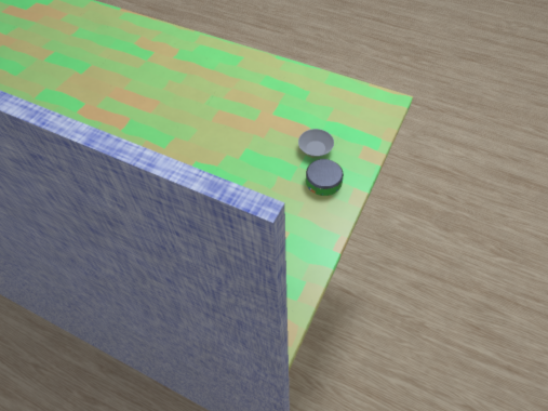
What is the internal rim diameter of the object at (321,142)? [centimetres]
8.4
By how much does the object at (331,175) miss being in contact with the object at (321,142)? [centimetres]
1.7
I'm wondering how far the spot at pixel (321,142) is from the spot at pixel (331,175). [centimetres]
13.4
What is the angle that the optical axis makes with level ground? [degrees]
56
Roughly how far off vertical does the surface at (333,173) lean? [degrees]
90
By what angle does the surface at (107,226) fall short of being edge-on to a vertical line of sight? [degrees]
0
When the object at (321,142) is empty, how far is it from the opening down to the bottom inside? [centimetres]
2.2
